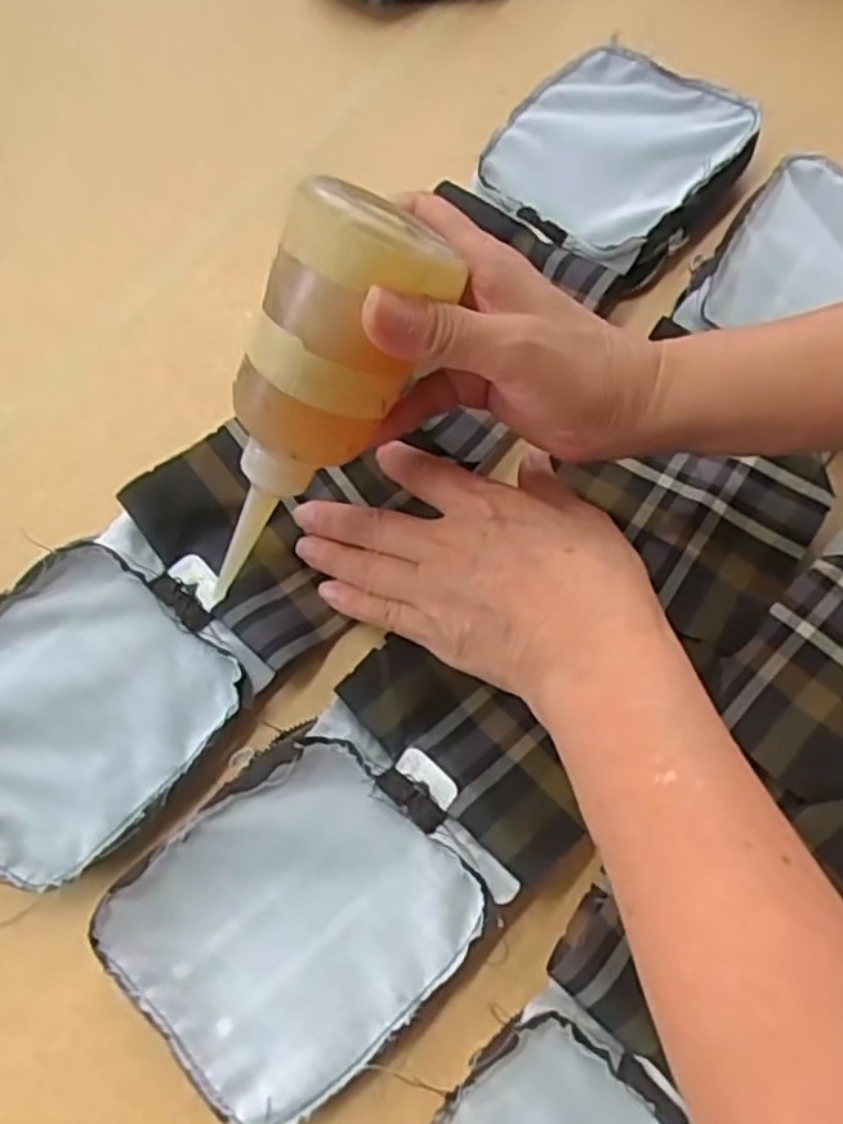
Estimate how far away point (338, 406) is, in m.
0.288
